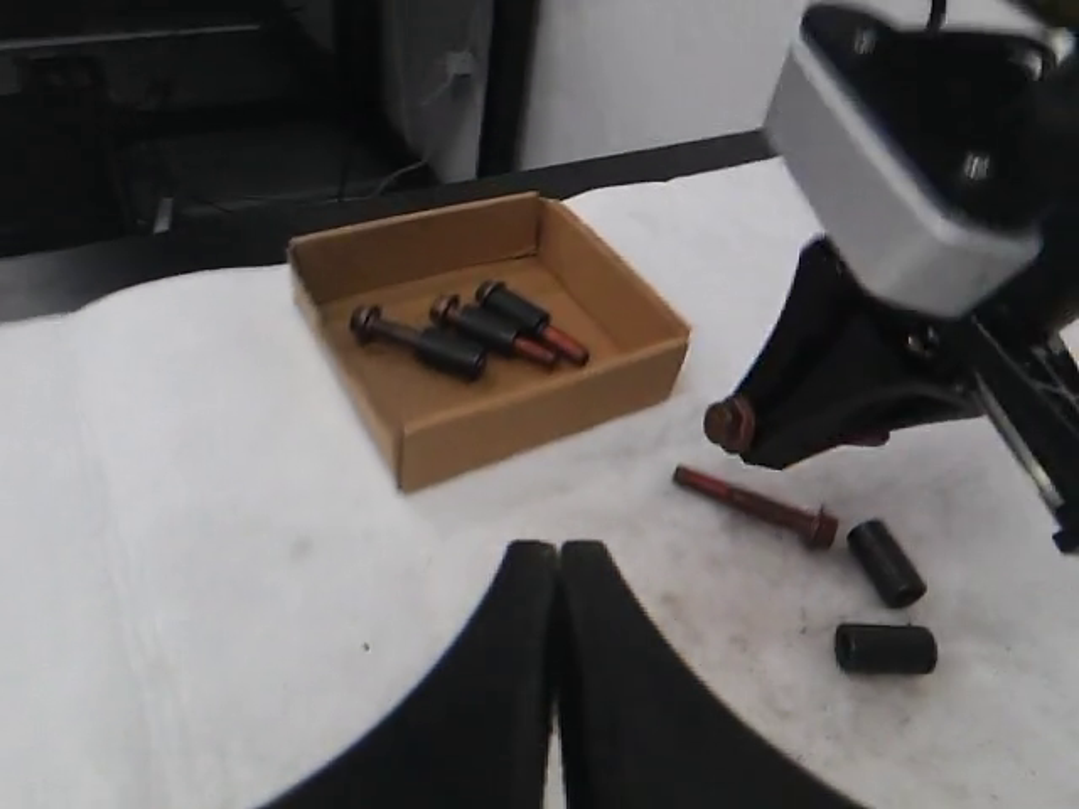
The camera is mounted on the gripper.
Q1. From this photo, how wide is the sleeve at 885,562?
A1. 0.018 m

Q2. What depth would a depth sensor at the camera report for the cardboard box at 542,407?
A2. 0.375 m

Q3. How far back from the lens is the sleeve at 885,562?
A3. 0.350 m

